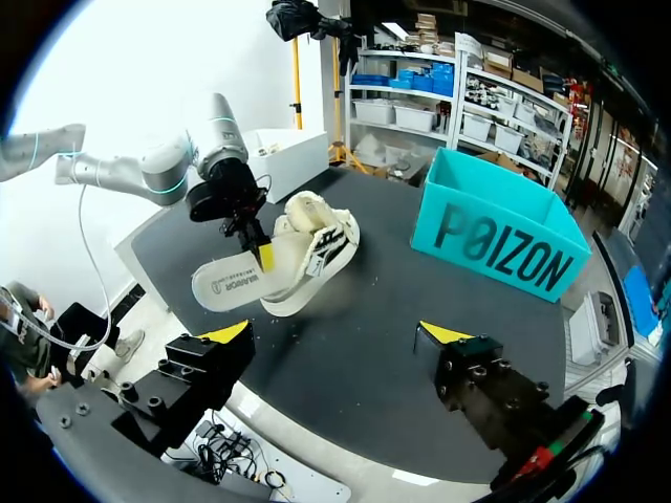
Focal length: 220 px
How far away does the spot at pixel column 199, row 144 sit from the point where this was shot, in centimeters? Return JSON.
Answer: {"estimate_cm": 28.9}
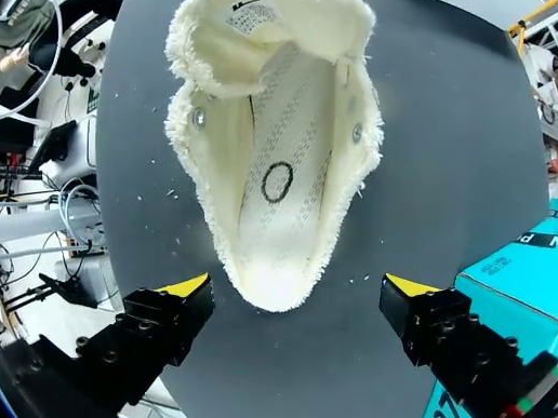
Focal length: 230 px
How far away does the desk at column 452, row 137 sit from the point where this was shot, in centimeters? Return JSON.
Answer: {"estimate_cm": 18.1}
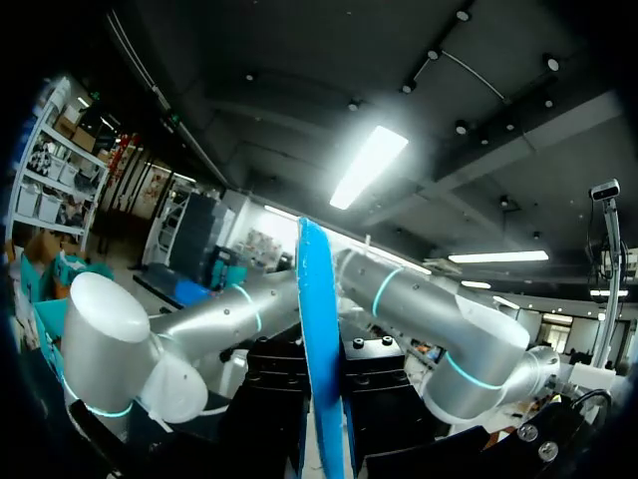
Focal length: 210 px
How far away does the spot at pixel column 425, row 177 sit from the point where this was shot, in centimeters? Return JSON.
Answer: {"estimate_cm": 230.3}
